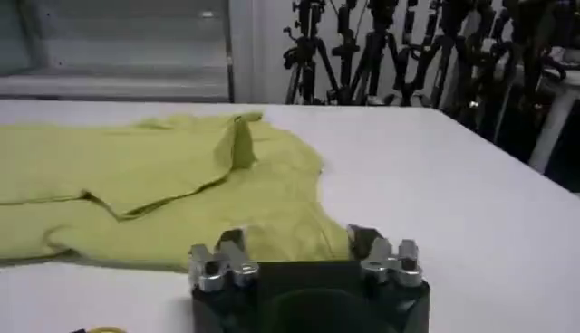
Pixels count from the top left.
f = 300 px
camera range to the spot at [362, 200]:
28 centimeters
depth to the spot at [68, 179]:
30 centimeters
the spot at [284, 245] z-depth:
22 centimeters
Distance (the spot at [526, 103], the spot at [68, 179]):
132 centimeters
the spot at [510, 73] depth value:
108 centimeters
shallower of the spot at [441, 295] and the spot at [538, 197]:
the spot at [441, 295]
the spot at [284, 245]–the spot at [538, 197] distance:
26 centimeters
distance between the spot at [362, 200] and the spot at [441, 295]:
11 centimeters
